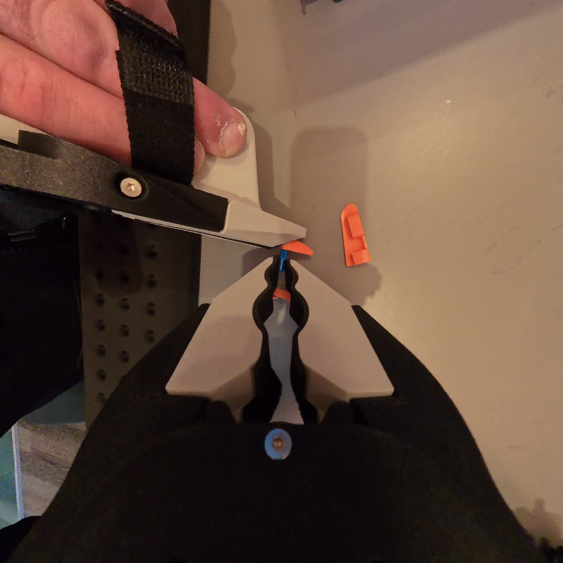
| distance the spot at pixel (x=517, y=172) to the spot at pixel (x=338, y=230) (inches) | 3.9 |
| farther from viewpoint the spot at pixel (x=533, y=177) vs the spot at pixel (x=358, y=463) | spot at pixel (x=533, y=177) |
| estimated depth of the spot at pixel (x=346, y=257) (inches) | 6.1 |
